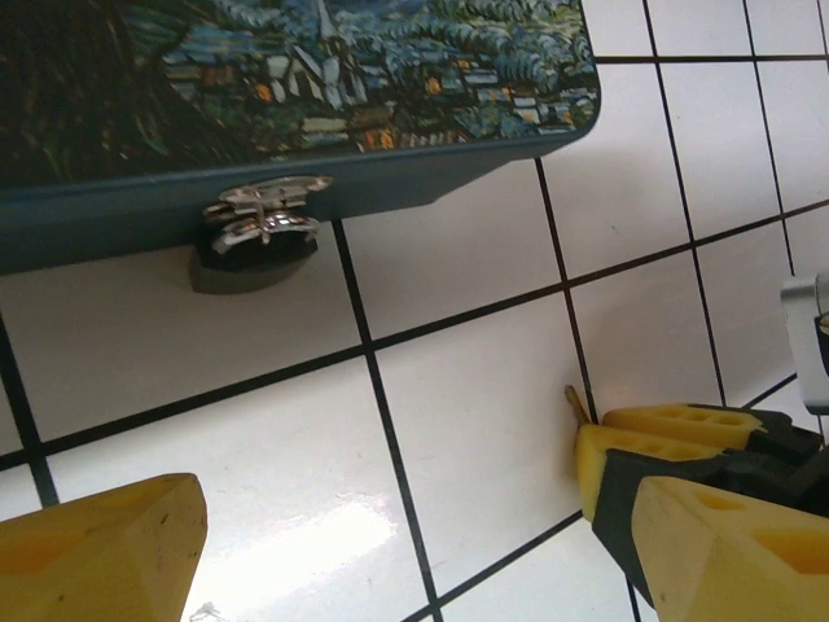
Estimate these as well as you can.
1. Tell me whether the hand should shift up or down, as the wrist camera sees it, to point at the silver clasp at <266, 195>.
In the picture, up.
2. For the fingertips to meet the blue painted tin at <324, 79>, what sideways, vertical and forward/back shift is required in millimetres?
It needs 18 millimeters left, 69 millimeters up and 35 millimeters forward.
3. Does the hand's line of travel pass the padlock at <251, 266> at a distance of 30 millimeters or less? Reply YES or NO.
NO
4. Find the left/right offset of the silver clasp at <266, 195> relative to the tips of the gripper. Use millimetres.
Should be 30 millimeters left.
